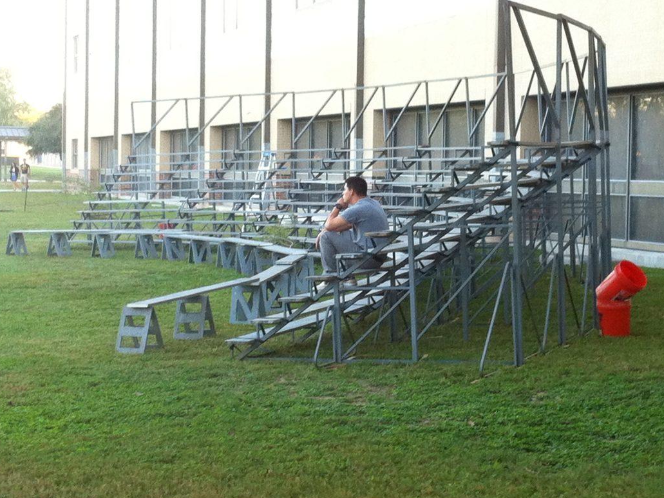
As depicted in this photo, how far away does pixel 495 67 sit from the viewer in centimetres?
2162

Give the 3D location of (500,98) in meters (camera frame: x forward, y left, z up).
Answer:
(21.71, -3.18, 2.84)

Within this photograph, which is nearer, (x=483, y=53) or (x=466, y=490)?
(x=466, y=490)

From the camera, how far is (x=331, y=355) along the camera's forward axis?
1133 cm

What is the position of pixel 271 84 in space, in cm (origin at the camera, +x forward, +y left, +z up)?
(3171, 167, 456)

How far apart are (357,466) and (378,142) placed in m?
19.5

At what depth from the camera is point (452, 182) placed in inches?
459

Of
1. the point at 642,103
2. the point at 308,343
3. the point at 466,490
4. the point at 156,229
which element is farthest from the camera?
the point at 156,229

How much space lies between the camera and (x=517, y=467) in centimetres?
695

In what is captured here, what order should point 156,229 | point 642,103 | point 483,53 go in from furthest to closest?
point 156,229
point 483,53
point 642,103

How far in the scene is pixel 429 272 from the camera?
12.9 m

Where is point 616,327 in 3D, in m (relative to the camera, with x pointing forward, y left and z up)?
(11.77, -2.91, -0.81)

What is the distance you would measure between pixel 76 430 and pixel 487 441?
2.86 meters

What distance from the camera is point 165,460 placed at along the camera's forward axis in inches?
284

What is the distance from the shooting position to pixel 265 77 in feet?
104

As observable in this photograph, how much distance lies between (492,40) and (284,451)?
15.8 meters

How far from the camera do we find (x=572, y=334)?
12.1 meters

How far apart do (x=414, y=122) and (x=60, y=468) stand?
1906 cm

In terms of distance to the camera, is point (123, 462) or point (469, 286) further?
point (469, 286)

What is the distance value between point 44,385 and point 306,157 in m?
20.5

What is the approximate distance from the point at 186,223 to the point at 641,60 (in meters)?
12.7

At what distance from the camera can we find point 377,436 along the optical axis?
776 cm

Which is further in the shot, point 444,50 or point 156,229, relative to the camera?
point 156,229
